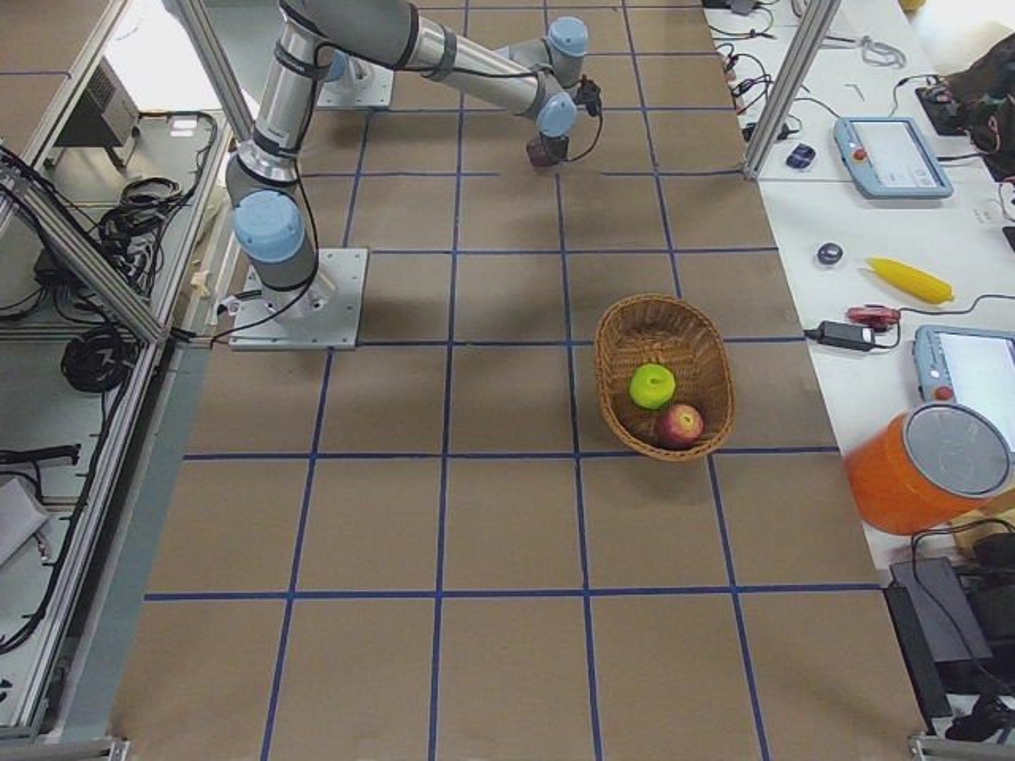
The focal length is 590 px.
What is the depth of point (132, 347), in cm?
193.8
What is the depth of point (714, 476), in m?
1.036
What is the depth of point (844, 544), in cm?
97.7
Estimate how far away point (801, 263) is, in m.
1.372
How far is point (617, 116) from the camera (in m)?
1.519
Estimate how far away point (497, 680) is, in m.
0.883
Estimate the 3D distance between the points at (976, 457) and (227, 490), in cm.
123.1
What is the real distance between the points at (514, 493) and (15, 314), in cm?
199.5
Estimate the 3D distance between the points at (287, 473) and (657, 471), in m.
0.661
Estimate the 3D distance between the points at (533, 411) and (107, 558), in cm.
150.5
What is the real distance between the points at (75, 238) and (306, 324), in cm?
91.8
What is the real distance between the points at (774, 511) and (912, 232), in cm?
88.3
